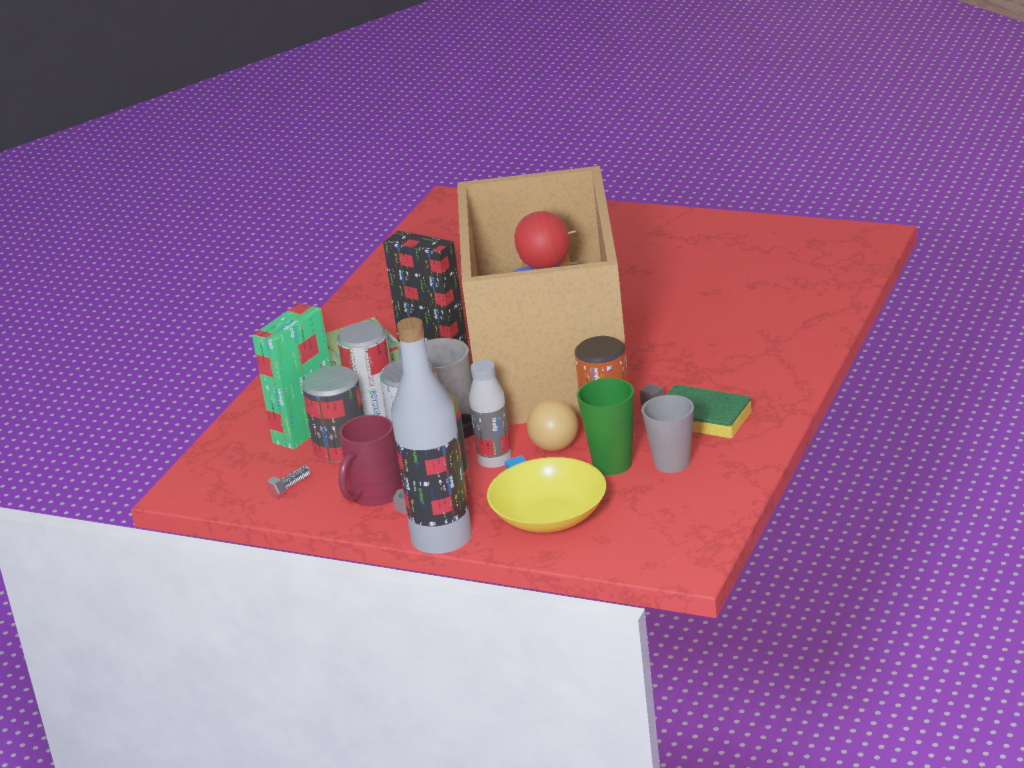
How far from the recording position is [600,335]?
291.1cm

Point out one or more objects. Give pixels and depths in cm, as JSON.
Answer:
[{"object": "mug", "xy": [369, 461], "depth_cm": 280.5}, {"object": "bottle", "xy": [428, 450], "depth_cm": 265.8}]

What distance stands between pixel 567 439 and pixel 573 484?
0.09 metres

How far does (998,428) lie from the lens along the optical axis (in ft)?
13.53

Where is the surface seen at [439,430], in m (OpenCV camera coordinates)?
(-0.086, 0.055, 2.650)

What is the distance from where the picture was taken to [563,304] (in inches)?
113.59

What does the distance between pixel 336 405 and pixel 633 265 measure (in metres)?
0.63

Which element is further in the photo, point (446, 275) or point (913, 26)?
point (913, 26)

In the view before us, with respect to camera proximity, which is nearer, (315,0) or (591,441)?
(591,441)

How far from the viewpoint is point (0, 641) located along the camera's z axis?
3.89 m

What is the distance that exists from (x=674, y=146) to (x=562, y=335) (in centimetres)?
249.6

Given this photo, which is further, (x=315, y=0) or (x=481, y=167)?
(x=315, y=0)

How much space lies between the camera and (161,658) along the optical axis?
263.4cm

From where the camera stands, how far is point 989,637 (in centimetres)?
359.9

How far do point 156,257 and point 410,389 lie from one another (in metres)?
2.60

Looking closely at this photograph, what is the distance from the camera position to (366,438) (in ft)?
9.39

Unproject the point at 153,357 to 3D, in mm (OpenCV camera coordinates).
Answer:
(-755, -56, 4712)

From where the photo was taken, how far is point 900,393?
426.6 centimetres
